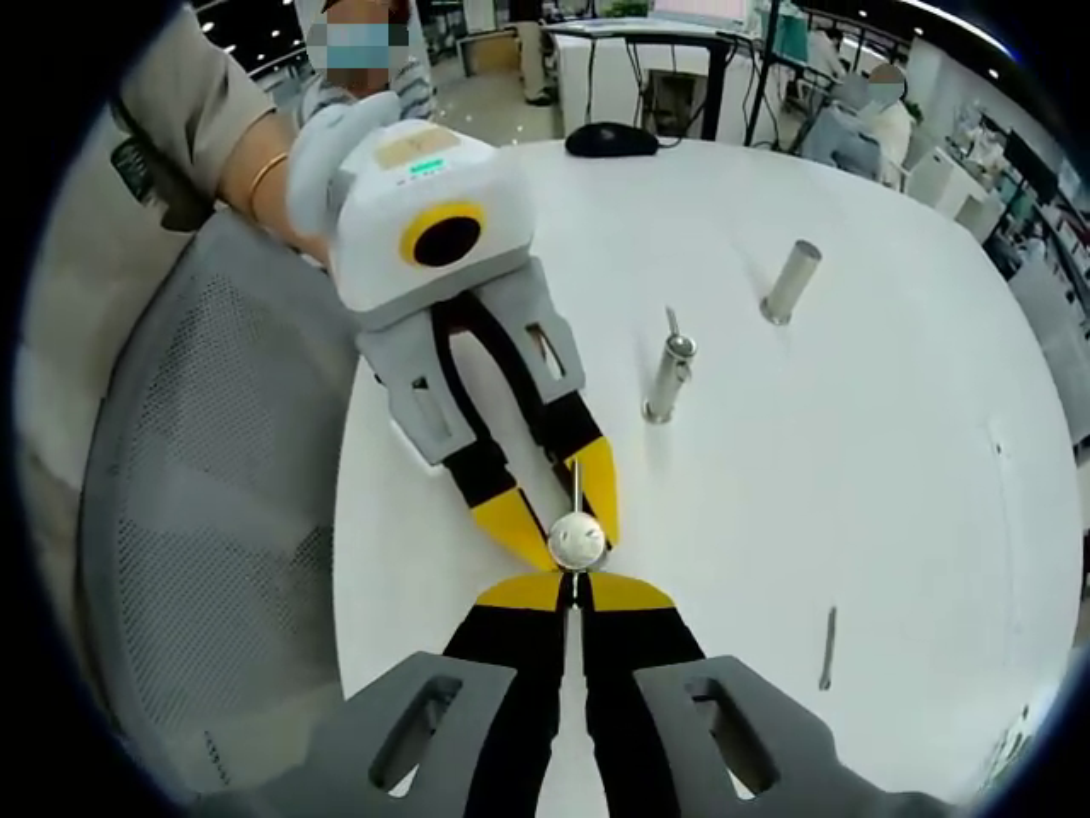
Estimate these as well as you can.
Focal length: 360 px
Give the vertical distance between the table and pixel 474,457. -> 5.9 centimetres
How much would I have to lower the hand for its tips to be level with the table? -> 4.4 centimetres
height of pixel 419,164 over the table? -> 15.0 centimetres
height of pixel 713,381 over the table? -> 0.0 centimetres
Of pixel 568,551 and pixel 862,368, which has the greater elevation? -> pixel 568,551
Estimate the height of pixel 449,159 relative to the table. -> 14.8 centimetres
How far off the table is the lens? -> 18.4 centimetres
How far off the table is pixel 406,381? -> 7.7 centimetres
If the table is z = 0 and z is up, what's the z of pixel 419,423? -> 7.0 centimetres
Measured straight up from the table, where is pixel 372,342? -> 8.9 centimetres
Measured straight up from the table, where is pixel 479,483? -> 5.6 centimetres
